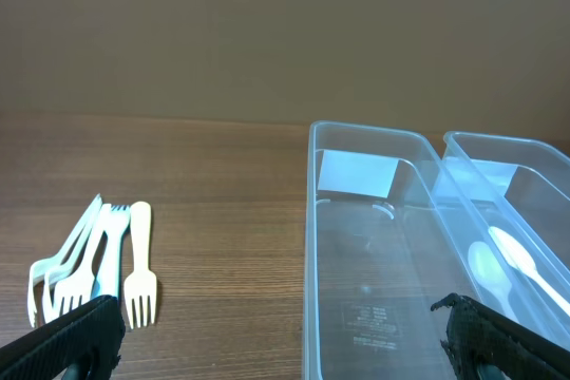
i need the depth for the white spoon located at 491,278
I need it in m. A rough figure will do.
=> 0.29 m.
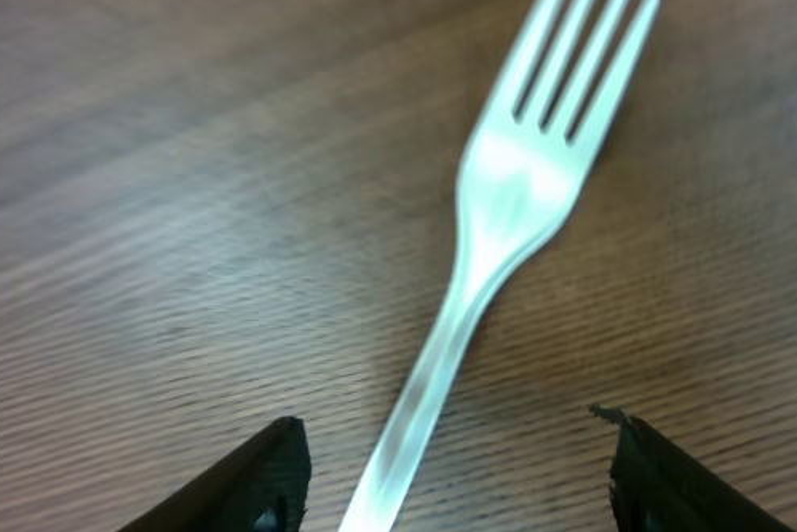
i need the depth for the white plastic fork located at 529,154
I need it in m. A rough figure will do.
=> 0.12 m.
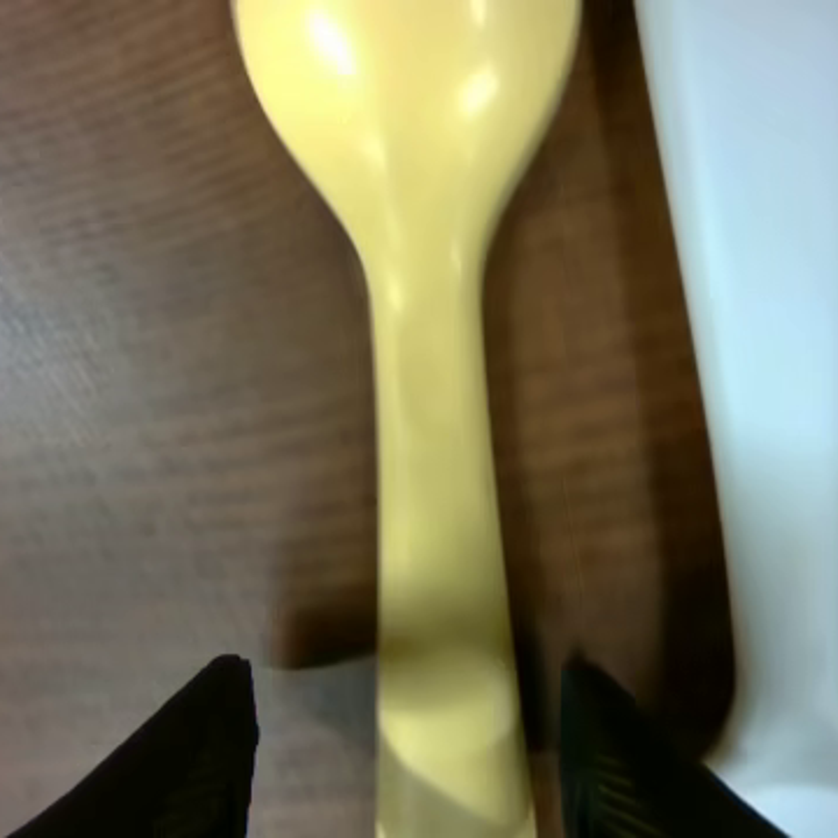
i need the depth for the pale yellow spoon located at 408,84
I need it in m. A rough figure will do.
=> 0.07 m.
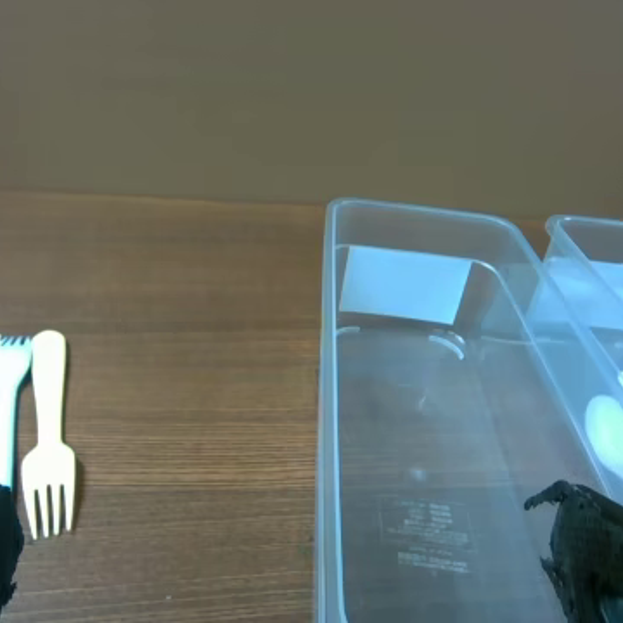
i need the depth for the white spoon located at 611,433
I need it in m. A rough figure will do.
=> 0.30 m.
